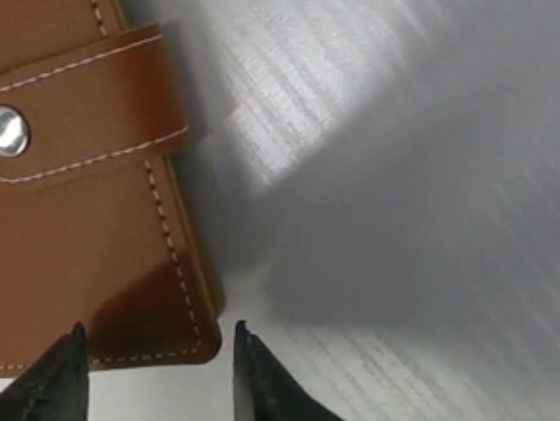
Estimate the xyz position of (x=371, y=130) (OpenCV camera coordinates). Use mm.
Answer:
(15, -14, 134)

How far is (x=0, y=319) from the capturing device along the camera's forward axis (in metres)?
0.16

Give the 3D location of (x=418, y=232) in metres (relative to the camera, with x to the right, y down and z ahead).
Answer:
(0.024, 0.004, 0.137)

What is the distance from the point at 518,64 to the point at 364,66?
0.02m

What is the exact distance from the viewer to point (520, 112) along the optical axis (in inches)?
4.90

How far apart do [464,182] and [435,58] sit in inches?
0.83

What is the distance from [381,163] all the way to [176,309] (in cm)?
4.6

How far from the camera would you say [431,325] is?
0.14m

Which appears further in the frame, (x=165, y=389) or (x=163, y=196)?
(x=165, y=389)

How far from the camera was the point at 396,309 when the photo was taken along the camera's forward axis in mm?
144

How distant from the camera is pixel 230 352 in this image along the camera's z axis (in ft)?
0.53

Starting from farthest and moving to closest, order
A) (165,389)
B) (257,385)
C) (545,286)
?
(165,389) > (545,286) > (257,385)

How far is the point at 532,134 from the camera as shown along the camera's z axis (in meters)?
0.12

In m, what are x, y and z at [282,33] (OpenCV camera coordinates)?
(0.000, -0.030, 0.133)

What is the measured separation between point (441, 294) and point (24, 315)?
83mm

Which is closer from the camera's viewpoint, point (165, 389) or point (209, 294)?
point (209, 294)

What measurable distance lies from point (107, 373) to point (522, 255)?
0.10m

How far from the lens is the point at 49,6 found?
126mm

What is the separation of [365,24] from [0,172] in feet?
0.23

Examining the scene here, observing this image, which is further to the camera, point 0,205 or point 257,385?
point 0,205

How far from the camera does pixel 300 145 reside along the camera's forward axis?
13.9cm

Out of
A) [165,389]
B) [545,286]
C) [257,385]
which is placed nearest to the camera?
[257,385]

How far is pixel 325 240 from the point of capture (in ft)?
0.47
